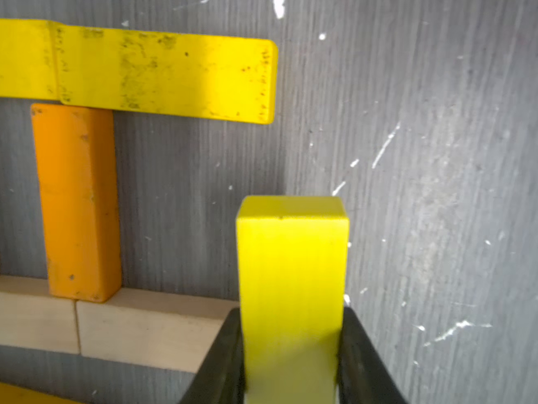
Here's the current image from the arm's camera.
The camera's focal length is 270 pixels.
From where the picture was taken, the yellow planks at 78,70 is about 11 cm away.
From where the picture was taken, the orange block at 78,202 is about 12 cm away.
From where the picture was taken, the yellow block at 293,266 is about 7 cm away.
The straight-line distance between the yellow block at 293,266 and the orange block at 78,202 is 11 cm.
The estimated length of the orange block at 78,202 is 9 cm.
